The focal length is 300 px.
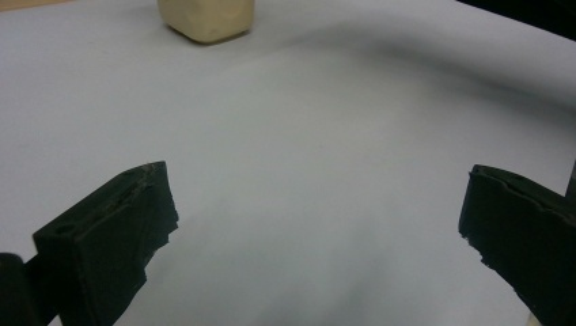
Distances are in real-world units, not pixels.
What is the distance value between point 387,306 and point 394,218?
0.055m

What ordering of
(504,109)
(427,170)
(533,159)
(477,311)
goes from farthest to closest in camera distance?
(504,109)
(533,159)
(427,170)
(477,311)

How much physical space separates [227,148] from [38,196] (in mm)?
111

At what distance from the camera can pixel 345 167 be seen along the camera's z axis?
0.208 m

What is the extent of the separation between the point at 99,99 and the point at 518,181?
261 mm

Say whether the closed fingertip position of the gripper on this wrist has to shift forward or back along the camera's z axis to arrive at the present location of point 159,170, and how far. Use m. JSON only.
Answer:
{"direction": "back", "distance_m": 0.034}

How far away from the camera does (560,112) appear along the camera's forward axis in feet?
0.965

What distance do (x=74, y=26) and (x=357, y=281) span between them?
1.182 ft

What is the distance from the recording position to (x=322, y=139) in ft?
0.740

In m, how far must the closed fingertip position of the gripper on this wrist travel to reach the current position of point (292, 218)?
0.067

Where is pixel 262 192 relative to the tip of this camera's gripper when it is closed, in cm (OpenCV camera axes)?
(-2.5, 1.1, 7.2)

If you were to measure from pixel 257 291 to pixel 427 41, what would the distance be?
373mm

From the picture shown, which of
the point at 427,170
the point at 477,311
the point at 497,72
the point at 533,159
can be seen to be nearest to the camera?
the point at 477,311

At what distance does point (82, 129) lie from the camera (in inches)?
8.03

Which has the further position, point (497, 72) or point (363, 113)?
point (497, 72)

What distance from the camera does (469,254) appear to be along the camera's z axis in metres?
0.171

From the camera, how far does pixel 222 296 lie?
0.140m

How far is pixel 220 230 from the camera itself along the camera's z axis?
0.539 feet

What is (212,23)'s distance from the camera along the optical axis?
0.289 meters

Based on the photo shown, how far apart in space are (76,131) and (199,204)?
10.9cm

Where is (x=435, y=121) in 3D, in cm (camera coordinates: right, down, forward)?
(12.9, -3.7, 25.8)

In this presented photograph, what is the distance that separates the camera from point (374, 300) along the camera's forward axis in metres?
0.148

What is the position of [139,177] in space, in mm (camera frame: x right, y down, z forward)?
(-38, 4, 75)

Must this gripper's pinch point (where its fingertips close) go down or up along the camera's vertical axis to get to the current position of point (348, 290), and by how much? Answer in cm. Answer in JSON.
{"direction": "down", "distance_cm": 5.7}

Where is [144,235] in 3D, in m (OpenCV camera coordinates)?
(-0.035, 0.018, 0.073)

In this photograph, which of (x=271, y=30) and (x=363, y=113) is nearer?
(x=363, y=113)

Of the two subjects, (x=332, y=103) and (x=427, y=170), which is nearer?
(x=427, y=170)
